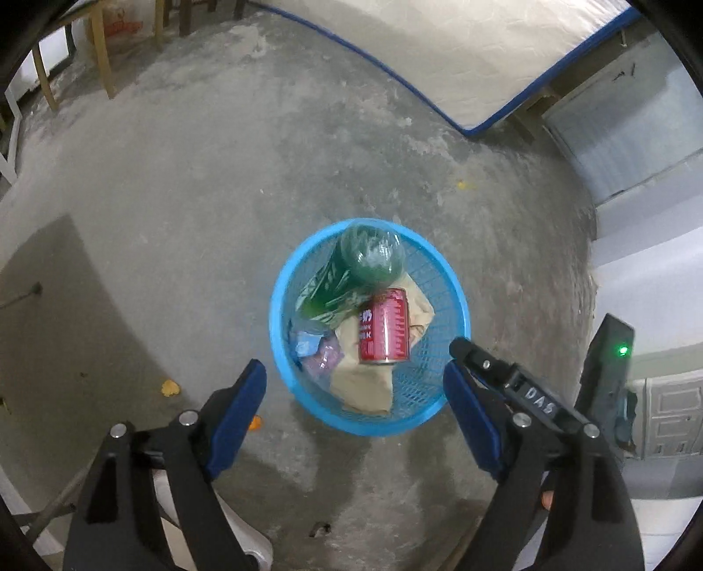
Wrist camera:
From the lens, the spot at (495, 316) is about 68 cm away.
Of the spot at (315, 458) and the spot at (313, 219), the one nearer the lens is the spot at (315, 458).
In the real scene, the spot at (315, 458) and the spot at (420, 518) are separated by 33 cm, point to point.
